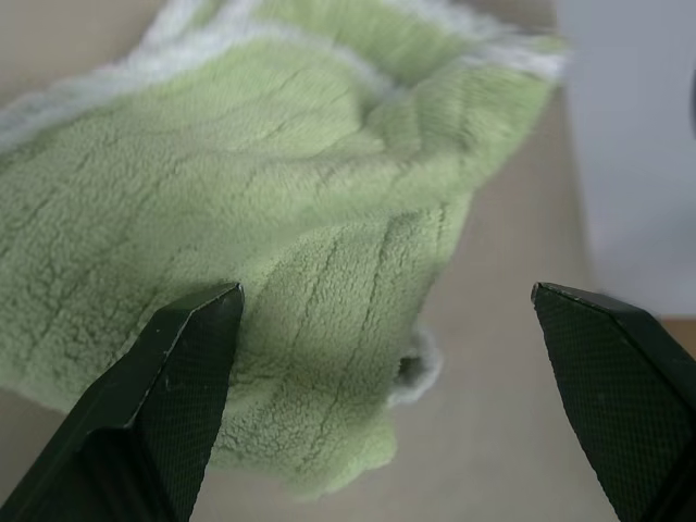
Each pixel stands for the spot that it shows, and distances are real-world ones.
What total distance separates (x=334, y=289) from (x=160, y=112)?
0.203ft

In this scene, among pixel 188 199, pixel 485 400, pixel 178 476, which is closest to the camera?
pixel 178 476

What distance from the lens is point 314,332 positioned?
0.104 m

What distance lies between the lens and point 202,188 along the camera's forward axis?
96 millimetres

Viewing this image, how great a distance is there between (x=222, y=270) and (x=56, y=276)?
32 millimetres

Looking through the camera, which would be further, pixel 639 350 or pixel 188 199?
pixel 188 199

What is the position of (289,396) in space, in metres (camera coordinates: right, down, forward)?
(-0.013, 0.031, 0.098)

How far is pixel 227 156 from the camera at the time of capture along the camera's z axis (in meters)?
0.100

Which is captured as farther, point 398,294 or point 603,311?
point 398,294

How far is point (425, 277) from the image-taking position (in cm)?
11.6

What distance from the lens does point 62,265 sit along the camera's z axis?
0.273 ft

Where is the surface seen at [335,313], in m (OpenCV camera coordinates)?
(-0.003, 0.013, 0.107)

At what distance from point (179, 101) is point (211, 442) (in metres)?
0.083

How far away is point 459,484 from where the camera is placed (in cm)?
14.9

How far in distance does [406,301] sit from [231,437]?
2.11 inches

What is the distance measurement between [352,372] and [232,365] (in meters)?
0.030

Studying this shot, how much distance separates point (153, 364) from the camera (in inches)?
2.51

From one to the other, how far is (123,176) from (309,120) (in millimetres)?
53

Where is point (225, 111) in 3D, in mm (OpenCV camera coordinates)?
(-33, -41, 114)

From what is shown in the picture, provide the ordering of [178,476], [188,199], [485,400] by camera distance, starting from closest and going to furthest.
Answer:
[178,476], [188,199], [485,400]

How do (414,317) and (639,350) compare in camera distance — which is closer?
(639,350)

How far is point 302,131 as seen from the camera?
12.0 cm

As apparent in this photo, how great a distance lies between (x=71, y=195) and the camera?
87 mm
